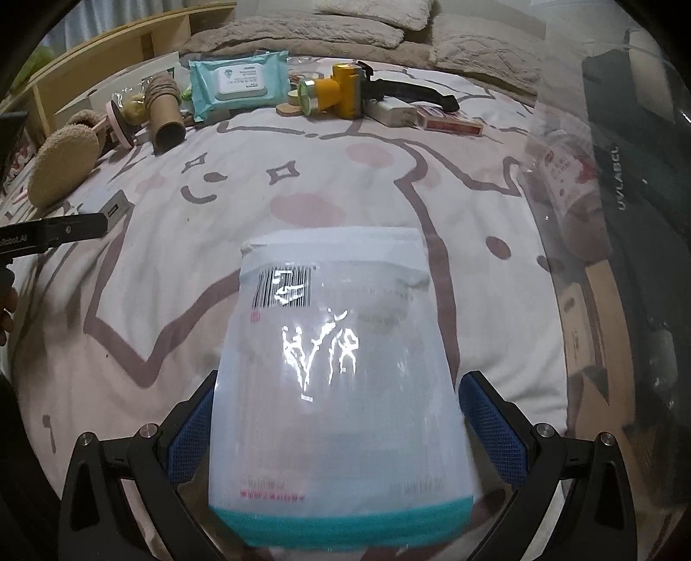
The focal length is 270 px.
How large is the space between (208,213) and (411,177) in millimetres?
150

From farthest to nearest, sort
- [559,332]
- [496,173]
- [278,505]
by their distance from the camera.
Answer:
1. [496,173]
2. [559,332]
3. [278,505]

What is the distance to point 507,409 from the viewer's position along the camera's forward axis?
0.076 meters

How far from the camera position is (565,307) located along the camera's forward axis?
12.5 cm

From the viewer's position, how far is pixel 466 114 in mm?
286

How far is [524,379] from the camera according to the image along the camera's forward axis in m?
0.104

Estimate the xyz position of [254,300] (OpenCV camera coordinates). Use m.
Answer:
(-0.041, 0.001, 0.110)

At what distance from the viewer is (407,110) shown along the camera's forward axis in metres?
0.253

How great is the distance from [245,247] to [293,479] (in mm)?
116

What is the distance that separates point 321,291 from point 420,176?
13.8cm

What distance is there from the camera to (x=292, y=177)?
0.580ft

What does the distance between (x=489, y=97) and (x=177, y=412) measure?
0.684 metres

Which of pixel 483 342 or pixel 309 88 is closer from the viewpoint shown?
pixel 483 342

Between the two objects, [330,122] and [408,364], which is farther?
[330,122]

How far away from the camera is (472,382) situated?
95mm

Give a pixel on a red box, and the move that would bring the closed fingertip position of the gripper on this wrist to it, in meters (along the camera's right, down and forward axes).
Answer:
(449, 122), offset (0.123, -0.252, 0.130)

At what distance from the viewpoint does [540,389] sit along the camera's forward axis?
10.1 cm

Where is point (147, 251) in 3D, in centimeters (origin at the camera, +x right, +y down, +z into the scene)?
(-12.8, -3.0, 13.2)

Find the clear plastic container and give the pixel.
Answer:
(613, 242)
